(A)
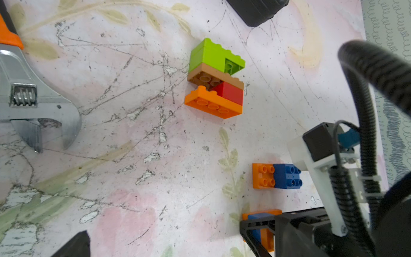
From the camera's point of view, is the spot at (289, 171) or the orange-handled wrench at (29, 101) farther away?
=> spot at (289, 171)
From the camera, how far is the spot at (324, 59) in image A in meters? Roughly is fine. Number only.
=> 0.47
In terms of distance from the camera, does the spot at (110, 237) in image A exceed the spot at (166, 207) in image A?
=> No
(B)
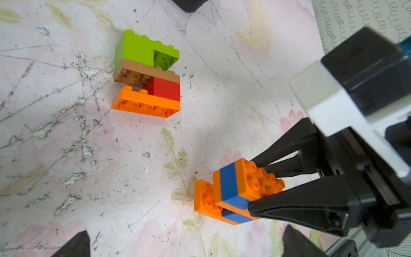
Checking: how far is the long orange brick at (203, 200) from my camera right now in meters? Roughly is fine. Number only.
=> 0.21
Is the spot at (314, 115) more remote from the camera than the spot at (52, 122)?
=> No
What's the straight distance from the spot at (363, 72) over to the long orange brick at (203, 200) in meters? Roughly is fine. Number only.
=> 0.16
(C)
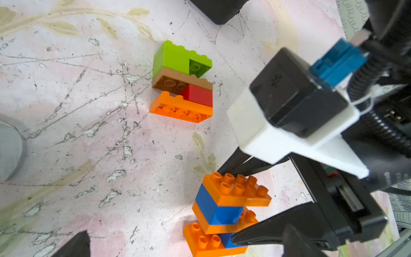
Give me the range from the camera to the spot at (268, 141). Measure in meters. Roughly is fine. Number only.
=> 0.10
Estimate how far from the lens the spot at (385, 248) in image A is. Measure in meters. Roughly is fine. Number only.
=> 0.10
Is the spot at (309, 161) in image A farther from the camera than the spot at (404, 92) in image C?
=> Yes
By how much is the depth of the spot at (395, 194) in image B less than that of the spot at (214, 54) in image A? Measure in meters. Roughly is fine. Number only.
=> 0.09
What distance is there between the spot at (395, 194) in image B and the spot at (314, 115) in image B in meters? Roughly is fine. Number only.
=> 0.08
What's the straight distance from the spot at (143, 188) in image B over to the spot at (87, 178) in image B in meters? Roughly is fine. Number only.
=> 0.05
